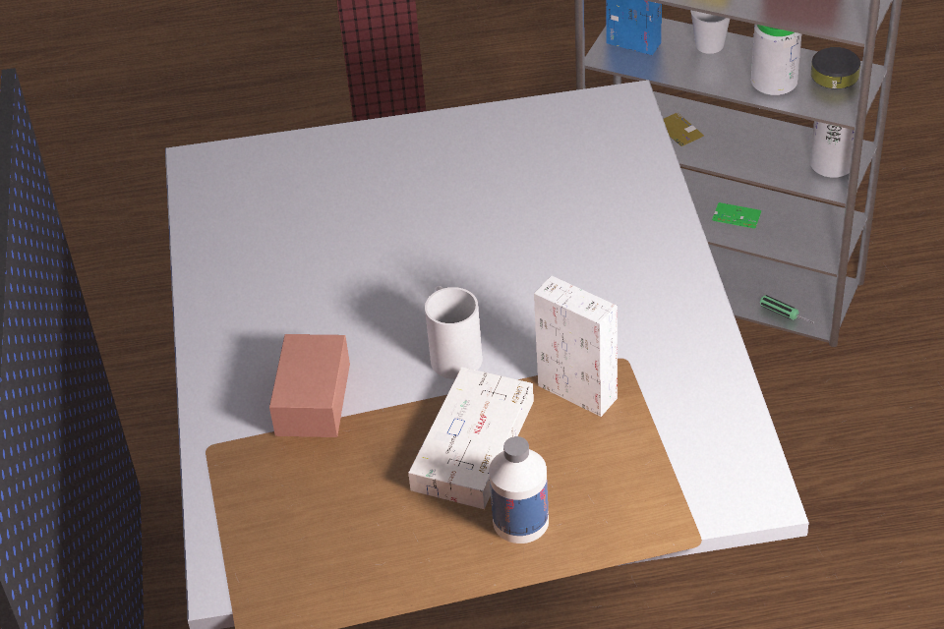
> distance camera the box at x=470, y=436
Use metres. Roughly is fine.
The box at x=470, y=436 sits about 2.3 metres away.
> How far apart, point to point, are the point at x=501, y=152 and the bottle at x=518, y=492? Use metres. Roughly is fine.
roughly 0.7 metres
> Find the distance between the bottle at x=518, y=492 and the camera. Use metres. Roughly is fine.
Roughly 2.1 metres.
